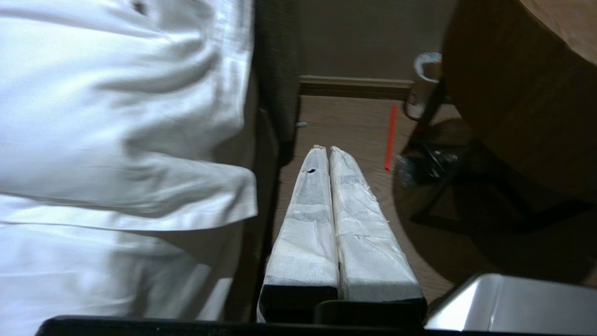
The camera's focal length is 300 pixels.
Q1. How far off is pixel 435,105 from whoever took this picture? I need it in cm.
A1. 74.7 cm.

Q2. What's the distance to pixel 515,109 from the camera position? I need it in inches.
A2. 12.8 in.

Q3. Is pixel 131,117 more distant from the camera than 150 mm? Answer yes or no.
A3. Yes.

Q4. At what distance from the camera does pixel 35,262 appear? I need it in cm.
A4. 20.7 cm.

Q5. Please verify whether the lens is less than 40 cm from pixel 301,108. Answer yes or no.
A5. No.

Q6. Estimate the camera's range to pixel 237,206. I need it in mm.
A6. 301 mm.

